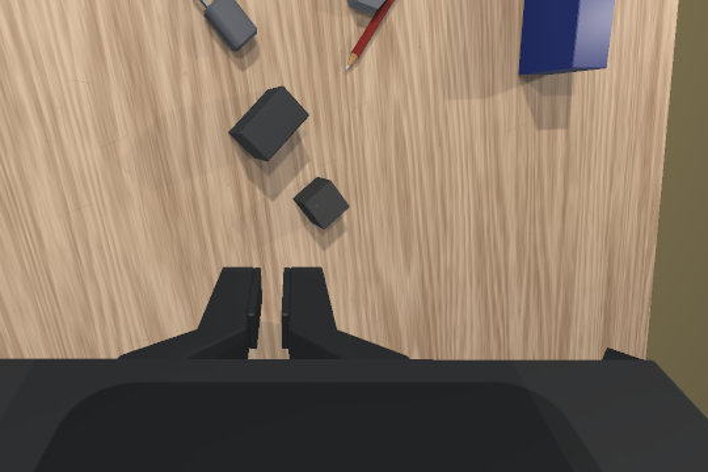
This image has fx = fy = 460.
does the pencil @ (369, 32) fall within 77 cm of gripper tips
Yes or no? yes
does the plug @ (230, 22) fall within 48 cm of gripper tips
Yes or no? yes
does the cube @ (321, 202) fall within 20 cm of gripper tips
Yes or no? no
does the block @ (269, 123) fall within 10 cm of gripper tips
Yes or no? no
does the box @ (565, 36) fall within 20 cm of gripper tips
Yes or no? no
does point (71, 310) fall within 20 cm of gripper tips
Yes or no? no
